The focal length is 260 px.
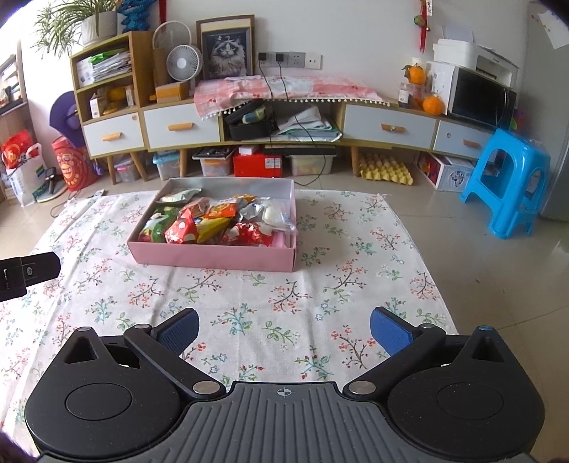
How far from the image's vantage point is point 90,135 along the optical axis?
3.250 feet

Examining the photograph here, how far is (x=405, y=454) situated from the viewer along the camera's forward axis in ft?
0.11

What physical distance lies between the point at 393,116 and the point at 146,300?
115.6 cm

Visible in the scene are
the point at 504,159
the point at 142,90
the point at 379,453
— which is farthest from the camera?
the point at 504,159

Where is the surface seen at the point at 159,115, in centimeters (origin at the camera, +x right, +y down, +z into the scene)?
(-55.9, -57.6, 98.4)

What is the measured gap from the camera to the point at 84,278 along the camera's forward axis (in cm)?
33.6

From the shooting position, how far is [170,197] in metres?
0.43

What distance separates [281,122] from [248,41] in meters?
0.46

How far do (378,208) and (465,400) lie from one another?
48.5cm

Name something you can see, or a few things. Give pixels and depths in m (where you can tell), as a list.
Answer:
- red packet [181, 228]: 0.343 m
- pink box [213, 257]: 0.354 m
- green packet [154, 224]: 0.365 m
- yellow egg tray [386, 171]: 1.251 m
- flowered cloth [356, 256]: 0.393 m
- blue plastic stool [505, 178]

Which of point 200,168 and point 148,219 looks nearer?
point 148,219

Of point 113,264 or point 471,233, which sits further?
point 471,233

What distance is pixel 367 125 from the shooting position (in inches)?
41.21

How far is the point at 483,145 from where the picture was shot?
104.4cm

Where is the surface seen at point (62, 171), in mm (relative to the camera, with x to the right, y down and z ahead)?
(-1334, -446, 1123)

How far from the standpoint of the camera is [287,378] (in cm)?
25.4

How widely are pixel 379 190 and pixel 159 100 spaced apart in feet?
3.55

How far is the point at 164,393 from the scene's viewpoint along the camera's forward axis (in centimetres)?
5.1
